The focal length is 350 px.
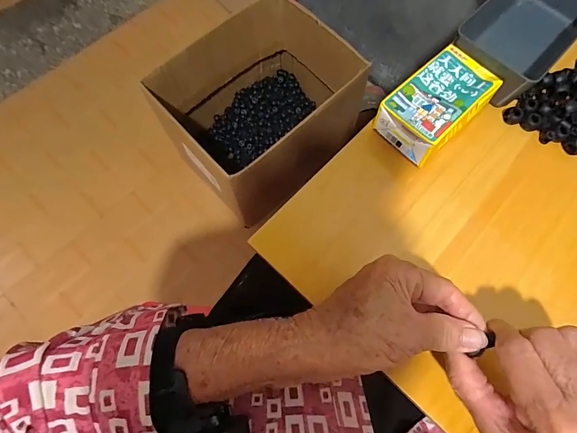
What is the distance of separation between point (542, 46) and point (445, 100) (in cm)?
18.3

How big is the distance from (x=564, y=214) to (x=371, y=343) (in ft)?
0.826

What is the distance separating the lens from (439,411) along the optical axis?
26.7 cm

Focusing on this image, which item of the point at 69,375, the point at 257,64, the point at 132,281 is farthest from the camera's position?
the point at 257,64

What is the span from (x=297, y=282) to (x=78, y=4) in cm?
130.9

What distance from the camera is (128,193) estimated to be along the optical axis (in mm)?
893

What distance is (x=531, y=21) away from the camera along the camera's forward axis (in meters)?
0.395

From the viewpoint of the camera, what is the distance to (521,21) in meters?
0.393

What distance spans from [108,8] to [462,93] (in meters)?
1.241

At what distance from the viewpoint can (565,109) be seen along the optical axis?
1.081ft

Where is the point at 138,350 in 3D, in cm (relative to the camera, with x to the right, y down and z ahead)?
(-9.1, 8.2, 22.2)

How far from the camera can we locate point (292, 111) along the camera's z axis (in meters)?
0.910

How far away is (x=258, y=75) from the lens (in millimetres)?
917

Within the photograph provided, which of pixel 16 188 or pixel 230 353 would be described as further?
pixel 16 188

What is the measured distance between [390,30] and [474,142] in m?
0.588

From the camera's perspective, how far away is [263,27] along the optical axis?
0.795 metres

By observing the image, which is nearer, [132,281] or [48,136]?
[132,281]

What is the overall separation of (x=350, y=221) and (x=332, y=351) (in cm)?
14.0

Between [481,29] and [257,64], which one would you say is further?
[257,64]

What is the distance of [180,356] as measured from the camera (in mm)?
221

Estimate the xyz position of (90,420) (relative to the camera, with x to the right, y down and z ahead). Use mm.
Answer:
(-114, 118, 212)

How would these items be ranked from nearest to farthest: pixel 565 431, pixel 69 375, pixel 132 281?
pixel 565 431, pixel 69 375, pixel 132 281

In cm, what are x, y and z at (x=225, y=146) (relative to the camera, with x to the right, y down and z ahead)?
(-16.0, -17.9, 90.8)
